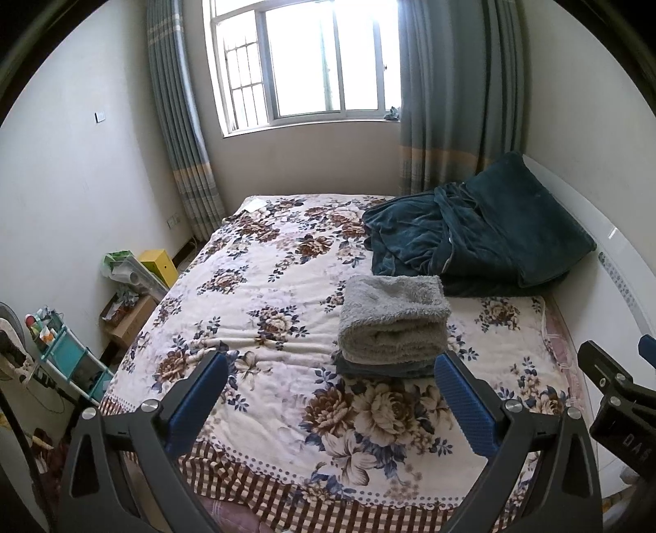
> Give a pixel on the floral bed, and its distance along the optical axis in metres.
263,287, 1.056 metres
